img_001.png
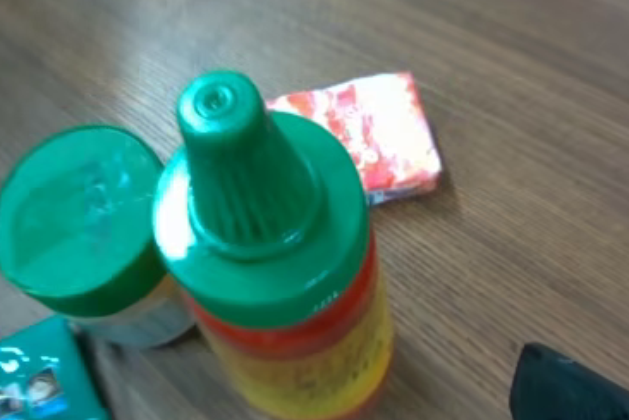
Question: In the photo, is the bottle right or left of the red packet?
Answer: Left

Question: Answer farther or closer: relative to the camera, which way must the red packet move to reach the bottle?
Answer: Closer

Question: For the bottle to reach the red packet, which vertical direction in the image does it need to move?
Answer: Up

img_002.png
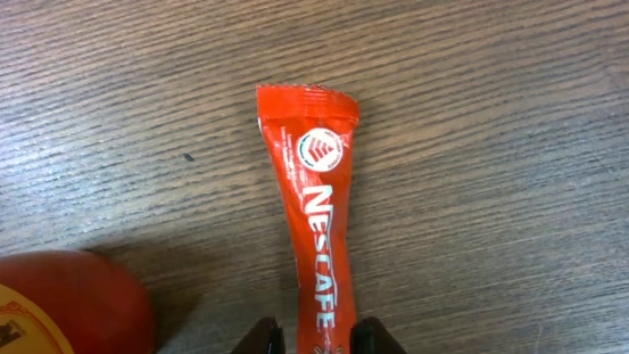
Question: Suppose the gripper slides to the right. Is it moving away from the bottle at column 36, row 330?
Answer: Yes

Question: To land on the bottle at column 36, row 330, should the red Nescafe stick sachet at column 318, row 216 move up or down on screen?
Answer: Down

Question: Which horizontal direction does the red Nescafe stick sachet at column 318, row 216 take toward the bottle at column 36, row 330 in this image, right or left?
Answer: Left

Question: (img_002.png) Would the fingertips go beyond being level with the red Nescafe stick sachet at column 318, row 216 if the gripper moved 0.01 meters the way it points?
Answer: No

